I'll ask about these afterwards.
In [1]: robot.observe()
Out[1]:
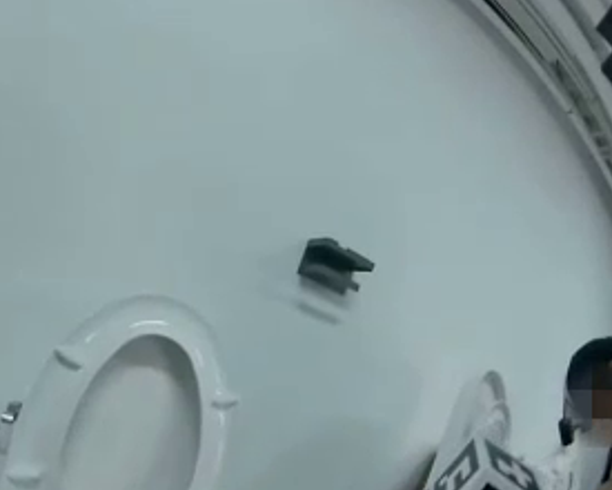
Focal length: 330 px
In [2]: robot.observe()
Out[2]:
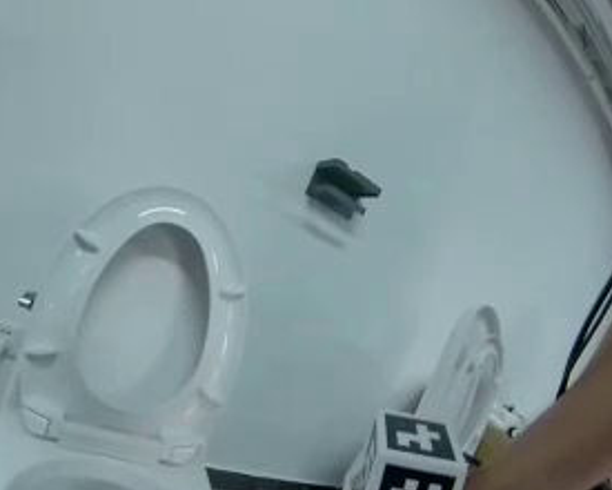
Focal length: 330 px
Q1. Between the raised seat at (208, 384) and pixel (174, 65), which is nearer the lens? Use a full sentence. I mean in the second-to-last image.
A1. Of pixel (174, 65) and the raised seat at (208, 384), the lower depth value goes to the raised seat at (208, 384).

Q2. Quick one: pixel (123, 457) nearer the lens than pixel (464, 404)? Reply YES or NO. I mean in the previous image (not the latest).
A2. YES

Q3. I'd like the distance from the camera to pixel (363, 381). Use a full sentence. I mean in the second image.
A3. Pixel (363, 381) sits 1.203 metres from the camera.

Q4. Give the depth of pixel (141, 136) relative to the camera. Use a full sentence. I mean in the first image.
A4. The distance from the camera to pixel (141, 136) is 0.783 metres.

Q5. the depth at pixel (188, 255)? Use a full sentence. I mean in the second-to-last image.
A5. Pixel (188, 255) has a depth from the camera of 0.808 metres.

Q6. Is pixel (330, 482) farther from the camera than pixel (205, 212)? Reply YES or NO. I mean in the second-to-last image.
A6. YES

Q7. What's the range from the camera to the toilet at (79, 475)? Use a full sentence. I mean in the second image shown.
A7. The z-distance from the camera to the toilet at (79, 475) is 0.348 metres.

